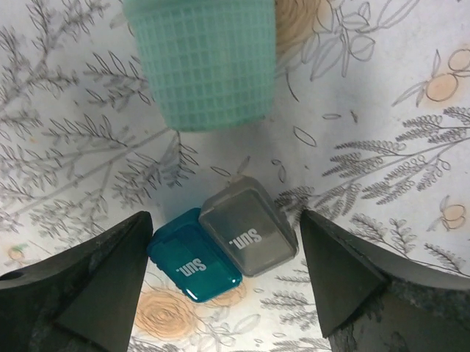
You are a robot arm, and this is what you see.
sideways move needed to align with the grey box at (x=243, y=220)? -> right 7 mm
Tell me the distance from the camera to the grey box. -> 126 mm
